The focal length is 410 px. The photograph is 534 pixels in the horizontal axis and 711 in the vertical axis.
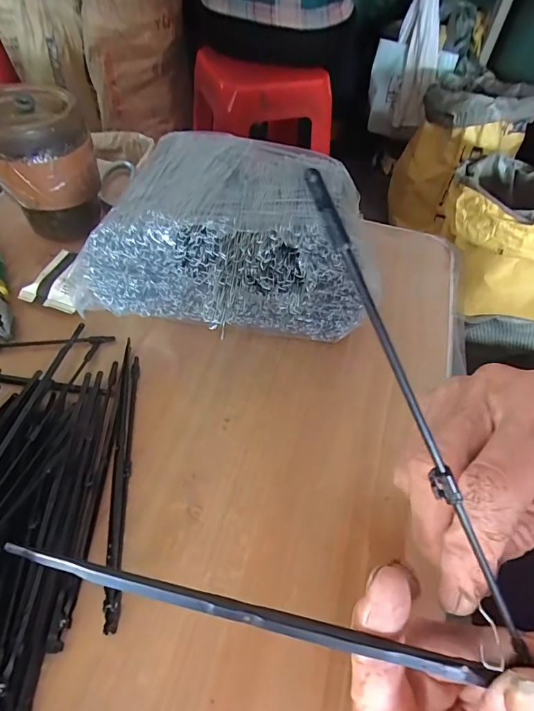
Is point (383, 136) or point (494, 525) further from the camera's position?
point (383, 136)

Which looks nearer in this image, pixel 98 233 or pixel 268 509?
pixel 268 509

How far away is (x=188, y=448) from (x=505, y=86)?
1.549 m

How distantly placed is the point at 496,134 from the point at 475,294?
0.524 metres

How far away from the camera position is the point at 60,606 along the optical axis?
0.214m

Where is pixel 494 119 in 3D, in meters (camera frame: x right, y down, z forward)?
(0.575, -0.596, 1.028)

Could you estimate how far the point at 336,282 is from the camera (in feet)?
0.958

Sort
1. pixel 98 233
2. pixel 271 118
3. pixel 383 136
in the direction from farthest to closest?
1. pixel 383 136
2. pixel 271 118
3. pixel 98 233

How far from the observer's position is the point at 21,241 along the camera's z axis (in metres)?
0.379

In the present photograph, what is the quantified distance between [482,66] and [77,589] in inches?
83.12

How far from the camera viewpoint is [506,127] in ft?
3.639

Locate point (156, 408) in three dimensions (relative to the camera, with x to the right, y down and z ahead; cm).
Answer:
(-8.0, 3.8, 29.3)

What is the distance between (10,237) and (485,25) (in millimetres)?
1975

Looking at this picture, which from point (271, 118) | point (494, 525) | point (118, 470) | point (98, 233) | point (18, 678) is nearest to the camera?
point (494, 525)

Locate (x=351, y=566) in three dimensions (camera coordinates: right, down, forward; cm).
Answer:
(5.0, 12.5, 24.0)

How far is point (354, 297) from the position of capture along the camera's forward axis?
300 mm

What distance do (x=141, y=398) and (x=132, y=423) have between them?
0.80 inches

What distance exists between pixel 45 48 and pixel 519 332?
1.484 metres

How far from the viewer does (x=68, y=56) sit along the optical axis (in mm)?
1252

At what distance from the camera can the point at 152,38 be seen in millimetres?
1135

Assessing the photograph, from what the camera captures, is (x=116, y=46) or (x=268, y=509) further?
(x=116, y=46)

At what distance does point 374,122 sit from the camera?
1456 mm

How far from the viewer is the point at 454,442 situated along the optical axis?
0.512 ft
